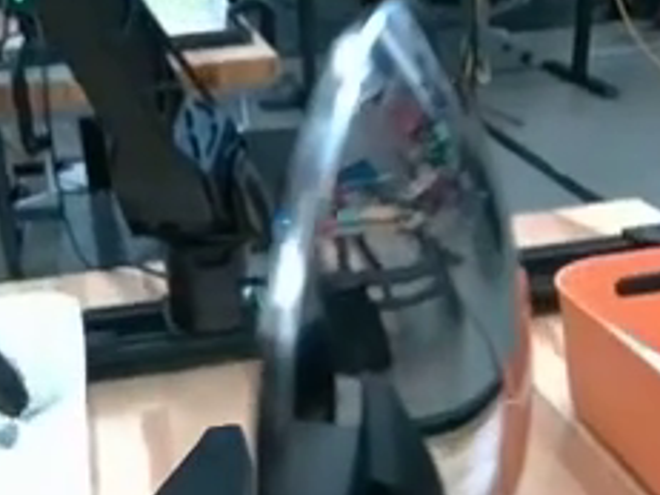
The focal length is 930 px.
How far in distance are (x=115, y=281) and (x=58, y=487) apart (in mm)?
317

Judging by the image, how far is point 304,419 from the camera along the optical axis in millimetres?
65

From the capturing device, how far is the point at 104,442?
1.732 ft

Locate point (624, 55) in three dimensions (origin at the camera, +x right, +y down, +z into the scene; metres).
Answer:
(1.504, -0.983, 5.123)

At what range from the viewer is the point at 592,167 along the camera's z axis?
358.6 cm

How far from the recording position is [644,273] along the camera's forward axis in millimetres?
557

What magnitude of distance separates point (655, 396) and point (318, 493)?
1.350ft

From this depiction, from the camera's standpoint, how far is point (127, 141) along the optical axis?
521 mm

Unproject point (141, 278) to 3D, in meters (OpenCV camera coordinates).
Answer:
(-0.150, 0.025, 0.725)

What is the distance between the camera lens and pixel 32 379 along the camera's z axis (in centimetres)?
52.2

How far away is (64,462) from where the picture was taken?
1.405 ft

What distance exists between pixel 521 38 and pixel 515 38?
0.028 meters

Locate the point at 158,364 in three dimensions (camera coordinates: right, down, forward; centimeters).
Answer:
(-11.4, 7.7, 60.1)

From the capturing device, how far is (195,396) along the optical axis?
1.885ft

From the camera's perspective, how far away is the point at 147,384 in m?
0.591
